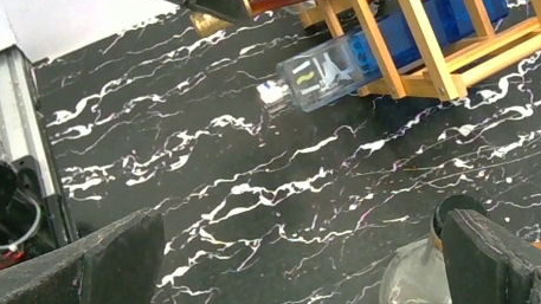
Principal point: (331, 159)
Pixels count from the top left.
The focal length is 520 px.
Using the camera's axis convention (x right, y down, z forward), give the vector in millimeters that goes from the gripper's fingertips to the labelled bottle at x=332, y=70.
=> (9, -115, 412)
